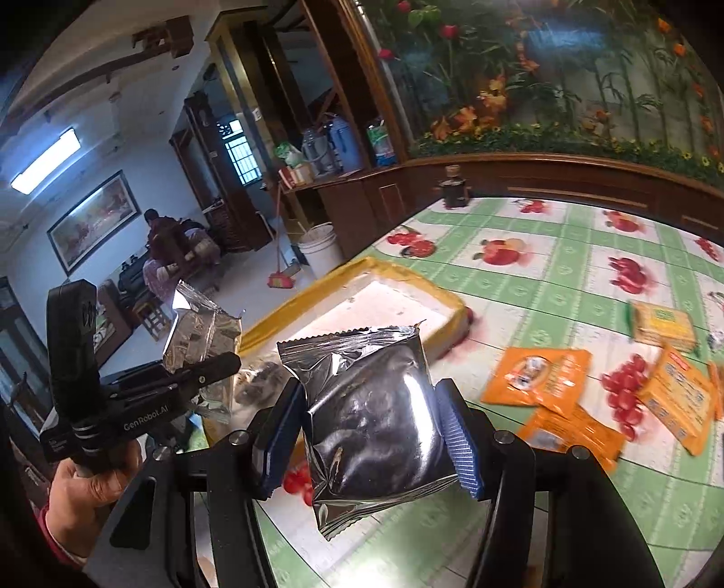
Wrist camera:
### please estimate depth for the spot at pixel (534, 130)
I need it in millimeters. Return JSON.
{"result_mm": 860}

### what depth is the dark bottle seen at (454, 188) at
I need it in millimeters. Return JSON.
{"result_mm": 549}

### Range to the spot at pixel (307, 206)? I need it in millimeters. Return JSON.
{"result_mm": 2056}

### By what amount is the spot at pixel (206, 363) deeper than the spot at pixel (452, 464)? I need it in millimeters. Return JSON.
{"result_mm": 82}

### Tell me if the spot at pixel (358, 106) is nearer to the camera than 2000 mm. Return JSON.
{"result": true}

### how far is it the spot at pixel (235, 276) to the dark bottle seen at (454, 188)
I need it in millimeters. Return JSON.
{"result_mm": 3082}

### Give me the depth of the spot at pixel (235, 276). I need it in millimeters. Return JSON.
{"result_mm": 3054}

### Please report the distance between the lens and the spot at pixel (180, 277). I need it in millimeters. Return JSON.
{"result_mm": 2594}

